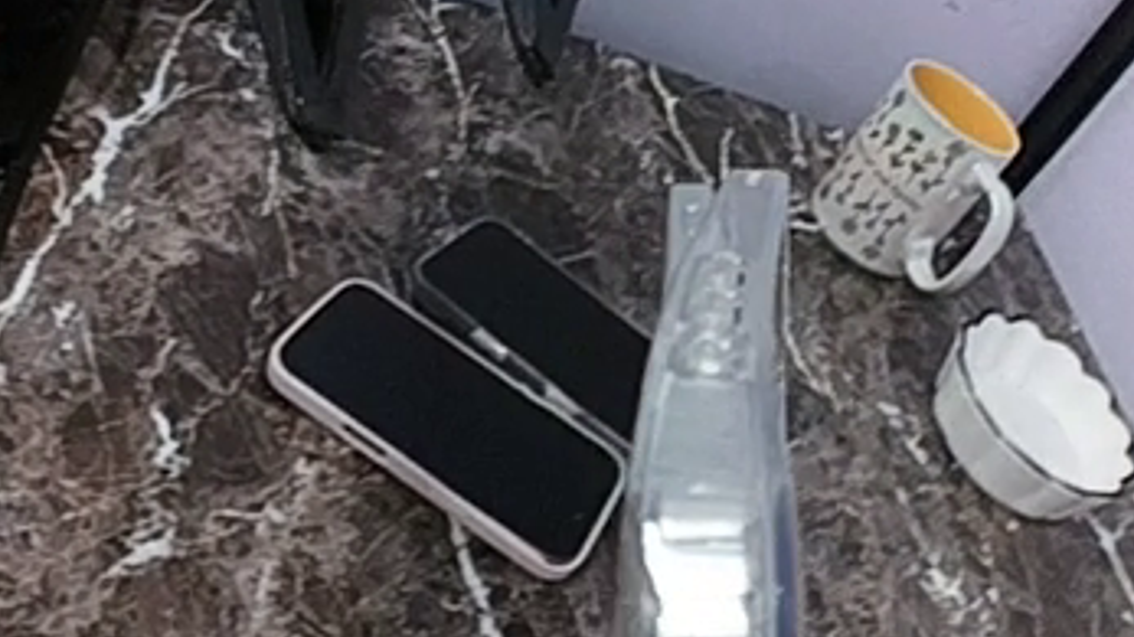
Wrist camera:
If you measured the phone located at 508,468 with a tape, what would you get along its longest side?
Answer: Maybe 15.2 centimeters.
